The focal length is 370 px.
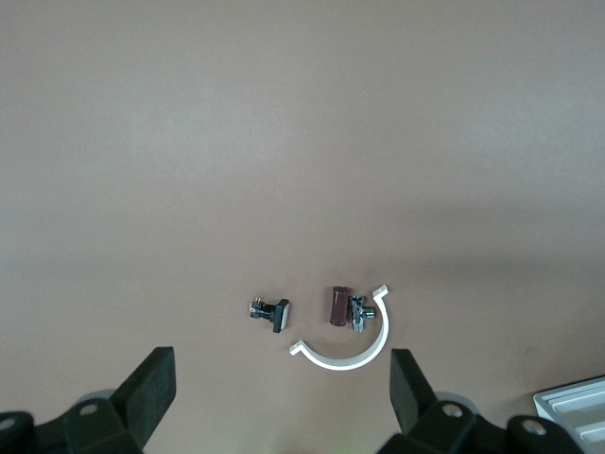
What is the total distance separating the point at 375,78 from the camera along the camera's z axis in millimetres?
558

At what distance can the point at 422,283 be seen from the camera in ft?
2.001

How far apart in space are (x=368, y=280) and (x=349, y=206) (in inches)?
5.06

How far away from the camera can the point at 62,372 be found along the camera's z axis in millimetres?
683

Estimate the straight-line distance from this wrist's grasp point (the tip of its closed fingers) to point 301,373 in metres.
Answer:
0.524

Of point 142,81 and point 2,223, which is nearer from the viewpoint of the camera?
point 142,81

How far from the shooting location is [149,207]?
61.7 cm

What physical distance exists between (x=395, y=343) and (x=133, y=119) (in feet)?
1.891

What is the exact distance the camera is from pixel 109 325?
66.0cm

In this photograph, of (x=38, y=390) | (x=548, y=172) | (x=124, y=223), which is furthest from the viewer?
(x=38, y=390)

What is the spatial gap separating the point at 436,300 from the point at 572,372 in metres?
0.267

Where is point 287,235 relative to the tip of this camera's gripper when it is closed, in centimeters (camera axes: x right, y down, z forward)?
(-1.9, -5.6, 44.6)

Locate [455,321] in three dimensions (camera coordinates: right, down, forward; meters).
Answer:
(0.253, 0.152, 0.618)

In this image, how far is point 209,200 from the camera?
0.609 metres

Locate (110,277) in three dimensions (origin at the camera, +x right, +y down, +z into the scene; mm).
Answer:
(-346, 82, 644)

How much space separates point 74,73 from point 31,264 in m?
0.341

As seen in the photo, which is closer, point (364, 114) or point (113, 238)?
point (364, 114)

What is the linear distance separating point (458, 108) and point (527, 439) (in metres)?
0.555

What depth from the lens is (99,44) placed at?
0.576 m

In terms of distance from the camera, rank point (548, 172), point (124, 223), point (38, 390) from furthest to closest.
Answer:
point (38, 390)
point (124, 223)
point (548, 172)

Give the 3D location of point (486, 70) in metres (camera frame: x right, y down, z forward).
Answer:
(0.272, -0.241, 0.546)

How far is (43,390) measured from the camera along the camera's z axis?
2.271ft

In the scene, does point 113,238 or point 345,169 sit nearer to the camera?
point 345,169

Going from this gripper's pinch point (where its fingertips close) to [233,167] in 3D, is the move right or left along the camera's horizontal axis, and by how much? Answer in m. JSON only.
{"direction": "left", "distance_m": 0.108}

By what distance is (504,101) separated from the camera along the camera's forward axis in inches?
21.74

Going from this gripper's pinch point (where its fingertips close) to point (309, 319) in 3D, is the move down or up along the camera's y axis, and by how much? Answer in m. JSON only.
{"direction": "down", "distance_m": 0.090}

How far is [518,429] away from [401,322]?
1.802ft
